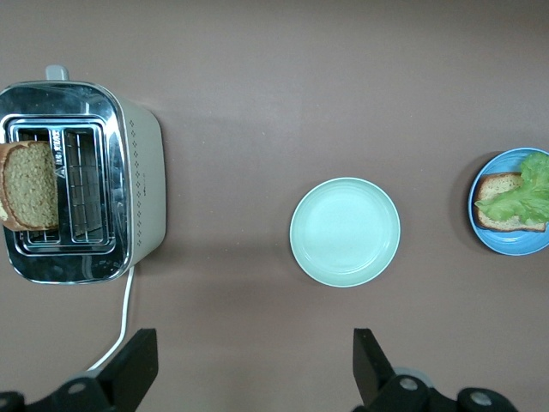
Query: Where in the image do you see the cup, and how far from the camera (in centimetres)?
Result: I don't see any cup in this image.
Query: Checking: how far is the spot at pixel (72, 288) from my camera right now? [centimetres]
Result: 59.7 cm
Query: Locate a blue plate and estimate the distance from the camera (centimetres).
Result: (515, 245), 61.9 cm
